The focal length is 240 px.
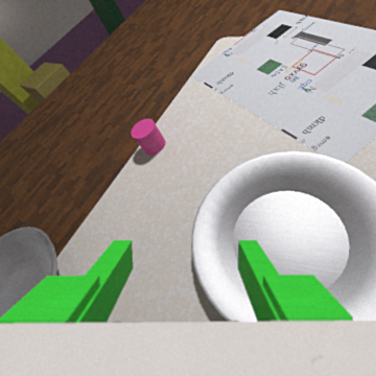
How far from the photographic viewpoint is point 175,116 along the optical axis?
38.1 cm

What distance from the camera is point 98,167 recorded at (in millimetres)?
384

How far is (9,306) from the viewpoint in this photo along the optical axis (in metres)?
0.30

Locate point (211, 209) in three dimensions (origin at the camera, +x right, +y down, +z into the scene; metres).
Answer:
(0.026, 0.023, 0.254)

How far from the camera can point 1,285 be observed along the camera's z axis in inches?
12.61

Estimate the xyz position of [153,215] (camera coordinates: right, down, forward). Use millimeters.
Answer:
(-43, 34, 297)

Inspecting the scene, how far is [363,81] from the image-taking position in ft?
0.94

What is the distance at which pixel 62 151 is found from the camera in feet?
1.45

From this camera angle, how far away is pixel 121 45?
60.0 centimetres

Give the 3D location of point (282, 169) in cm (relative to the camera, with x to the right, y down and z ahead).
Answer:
(10.2, -2.0, 25.0)

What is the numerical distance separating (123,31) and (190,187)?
0.57m

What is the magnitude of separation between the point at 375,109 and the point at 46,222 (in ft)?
1.49

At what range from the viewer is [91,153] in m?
0.41

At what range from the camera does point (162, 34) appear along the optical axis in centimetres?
55.1

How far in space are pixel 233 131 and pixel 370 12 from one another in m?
0.28
